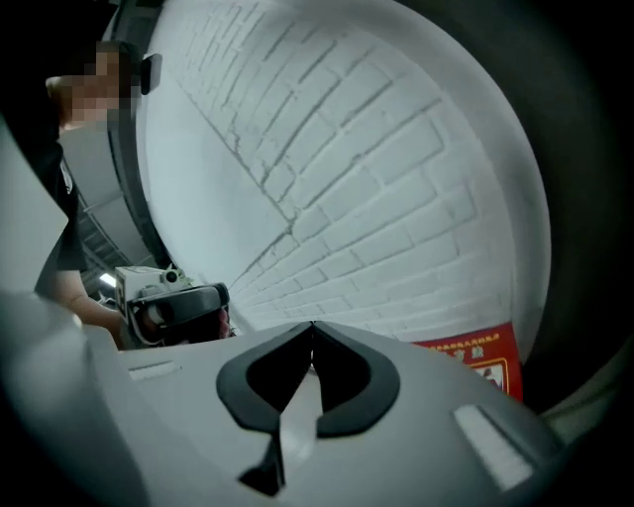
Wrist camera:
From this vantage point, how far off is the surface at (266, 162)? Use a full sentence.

From the viewpoint of this photo, the surface at (266, 162) is 305 millimeters away.

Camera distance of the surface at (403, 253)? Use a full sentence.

Measured from the camera, the surface at (403, 253) is 271 millimeters away.

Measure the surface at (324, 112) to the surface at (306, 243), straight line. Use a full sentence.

A string stretched from the surface at (324, 112) to the surface at (306, 243) would measure 282 millimeters.

